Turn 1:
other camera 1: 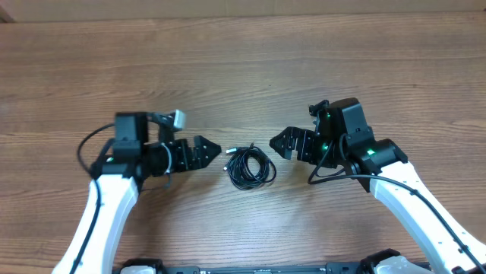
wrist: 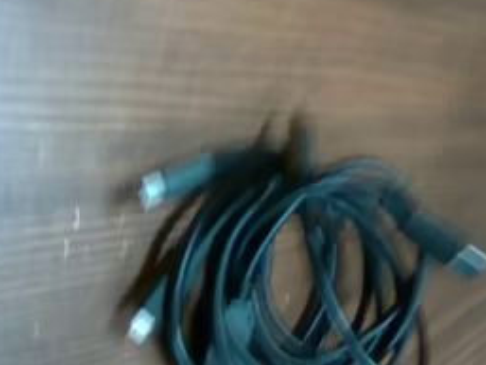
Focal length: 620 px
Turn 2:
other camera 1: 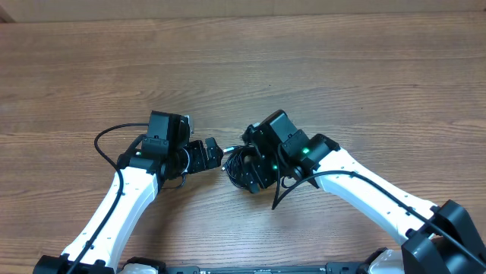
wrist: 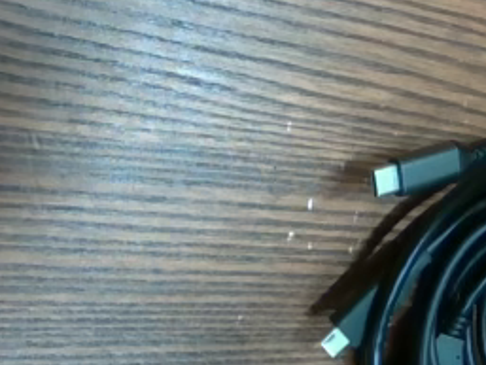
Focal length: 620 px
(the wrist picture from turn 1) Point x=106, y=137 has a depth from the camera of 9in.
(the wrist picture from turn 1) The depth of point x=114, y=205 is 9in.
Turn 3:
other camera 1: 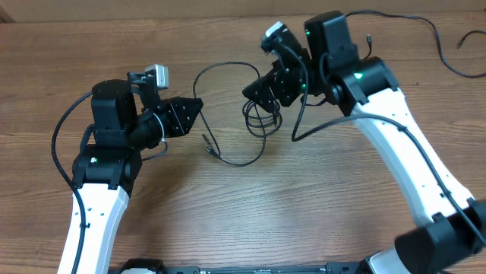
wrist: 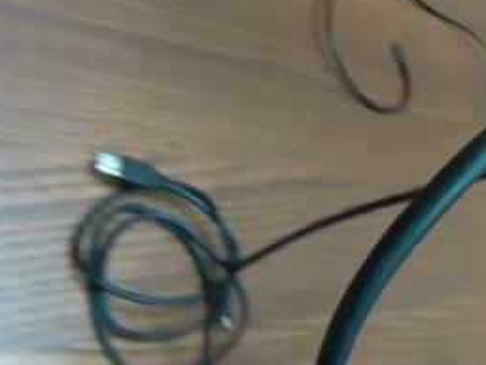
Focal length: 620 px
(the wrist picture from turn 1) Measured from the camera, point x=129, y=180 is 9in away.
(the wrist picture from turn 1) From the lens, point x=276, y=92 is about 10in away.
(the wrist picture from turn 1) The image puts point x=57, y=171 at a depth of 8in.
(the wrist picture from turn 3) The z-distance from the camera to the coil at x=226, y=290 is 16in.
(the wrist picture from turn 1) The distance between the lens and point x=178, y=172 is 9in.
